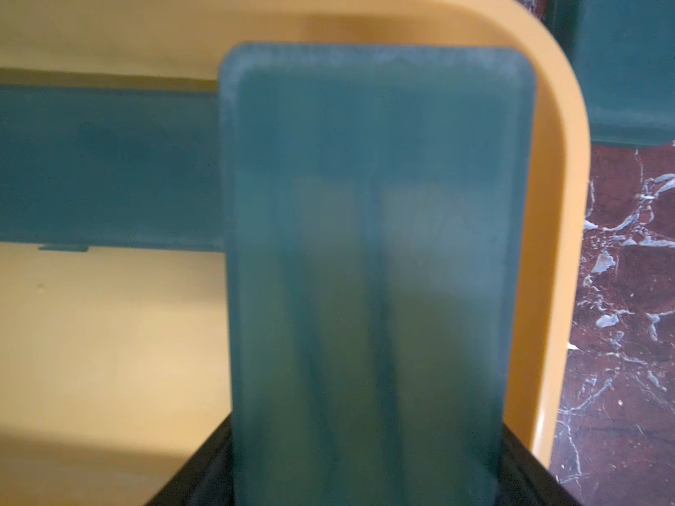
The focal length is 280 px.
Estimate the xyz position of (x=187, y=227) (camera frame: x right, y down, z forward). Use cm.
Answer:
(-6.7, -1.1, 13.4)

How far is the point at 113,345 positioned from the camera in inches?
6.80

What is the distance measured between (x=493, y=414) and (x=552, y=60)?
9.6cm

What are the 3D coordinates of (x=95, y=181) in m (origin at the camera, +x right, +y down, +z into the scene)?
(-0.108, -0.030, 0.136)

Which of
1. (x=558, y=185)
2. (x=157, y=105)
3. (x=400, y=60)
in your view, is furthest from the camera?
(x=157, y=105)

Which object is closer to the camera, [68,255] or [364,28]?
[364,28]

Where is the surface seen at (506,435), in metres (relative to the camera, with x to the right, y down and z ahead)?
(0.045, 0.045, 0.071)

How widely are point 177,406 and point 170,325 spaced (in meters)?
0.046

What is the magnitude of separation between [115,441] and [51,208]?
0.128m

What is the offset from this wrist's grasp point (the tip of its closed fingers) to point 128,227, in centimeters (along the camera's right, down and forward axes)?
(-10.2, -6.1, 4.1)

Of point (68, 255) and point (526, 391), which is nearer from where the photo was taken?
point (526, 391)

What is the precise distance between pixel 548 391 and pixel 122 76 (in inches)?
8.34

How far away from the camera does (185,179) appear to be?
0.132m

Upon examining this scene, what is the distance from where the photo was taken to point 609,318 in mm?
153

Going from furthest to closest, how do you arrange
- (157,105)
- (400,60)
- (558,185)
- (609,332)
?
(609,332) > (157,105) > (558,185) > (400,60)

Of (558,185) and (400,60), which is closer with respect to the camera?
(400,60)

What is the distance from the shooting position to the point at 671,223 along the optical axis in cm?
14.6

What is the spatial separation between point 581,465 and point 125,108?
0.989ft

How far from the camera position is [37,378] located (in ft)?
0.582

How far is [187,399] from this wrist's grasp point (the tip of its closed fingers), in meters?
0.126

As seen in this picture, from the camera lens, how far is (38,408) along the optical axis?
179mm

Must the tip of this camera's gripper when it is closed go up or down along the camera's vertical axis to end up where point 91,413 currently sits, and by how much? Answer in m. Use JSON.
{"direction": "down", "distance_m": 0.037}

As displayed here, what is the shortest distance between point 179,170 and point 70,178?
0.162 ft

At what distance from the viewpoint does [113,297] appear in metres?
0.170

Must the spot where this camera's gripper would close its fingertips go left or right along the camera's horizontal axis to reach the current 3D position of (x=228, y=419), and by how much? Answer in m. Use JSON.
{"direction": "left", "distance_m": 0.040}

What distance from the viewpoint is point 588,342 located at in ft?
0.507

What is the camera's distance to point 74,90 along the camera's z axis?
134mm
